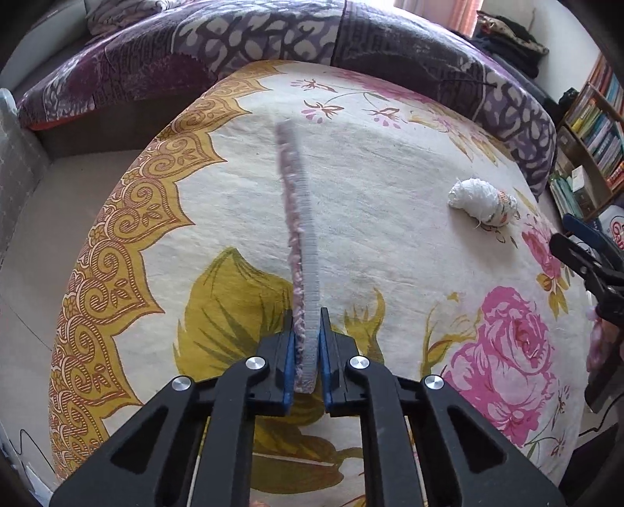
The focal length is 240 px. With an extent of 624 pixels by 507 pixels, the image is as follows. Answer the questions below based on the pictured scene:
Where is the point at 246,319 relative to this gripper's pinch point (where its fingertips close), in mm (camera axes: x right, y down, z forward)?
(-34, -1, -2)

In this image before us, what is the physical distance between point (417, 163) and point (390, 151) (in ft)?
0.088

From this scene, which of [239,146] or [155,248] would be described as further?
[239,146]

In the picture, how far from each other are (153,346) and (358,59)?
427mm

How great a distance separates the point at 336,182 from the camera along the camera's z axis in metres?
0.171

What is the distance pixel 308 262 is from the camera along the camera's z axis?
0.104m

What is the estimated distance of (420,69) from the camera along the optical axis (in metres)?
0.261

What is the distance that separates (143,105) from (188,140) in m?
0.379

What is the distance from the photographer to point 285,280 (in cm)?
14.0

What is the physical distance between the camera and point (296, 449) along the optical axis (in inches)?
3.97

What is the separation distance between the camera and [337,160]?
0.178 meters

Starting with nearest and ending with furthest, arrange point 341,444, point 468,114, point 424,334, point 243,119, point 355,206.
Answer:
point 341,444 → point 424,334 → point 355,206 → point 243,119 → point 468,114

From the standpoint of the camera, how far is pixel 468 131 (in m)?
0.242

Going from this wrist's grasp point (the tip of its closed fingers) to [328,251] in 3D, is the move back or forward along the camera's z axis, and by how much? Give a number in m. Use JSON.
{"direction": "forward", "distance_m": 0.019}

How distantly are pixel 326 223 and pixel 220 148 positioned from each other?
11.3 cm

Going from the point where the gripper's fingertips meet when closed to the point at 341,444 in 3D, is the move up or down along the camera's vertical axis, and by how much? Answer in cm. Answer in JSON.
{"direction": "down", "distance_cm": 6.9}

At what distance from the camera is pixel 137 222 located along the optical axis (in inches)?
5.70

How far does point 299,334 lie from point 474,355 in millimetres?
132

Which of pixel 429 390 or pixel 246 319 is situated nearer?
pixel 429 390

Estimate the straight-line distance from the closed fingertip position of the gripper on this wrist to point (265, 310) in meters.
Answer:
0.024

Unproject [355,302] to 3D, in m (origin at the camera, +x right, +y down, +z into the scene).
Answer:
(0.028, 0.026, 0.139)

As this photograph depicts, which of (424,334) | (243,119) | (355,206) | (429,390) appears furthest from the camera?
(243,119)

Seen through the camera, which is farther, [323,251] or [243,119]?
[243,119]

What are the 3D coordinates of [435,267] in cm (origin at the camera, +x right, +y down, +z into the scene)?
(9.1, 0.6, 15.4)

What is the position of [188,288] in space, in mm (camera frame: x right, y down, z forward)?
(-71, 18, 131)

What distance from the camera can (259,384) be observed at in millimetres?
72

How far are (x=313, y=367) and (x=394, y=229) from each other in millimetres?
108
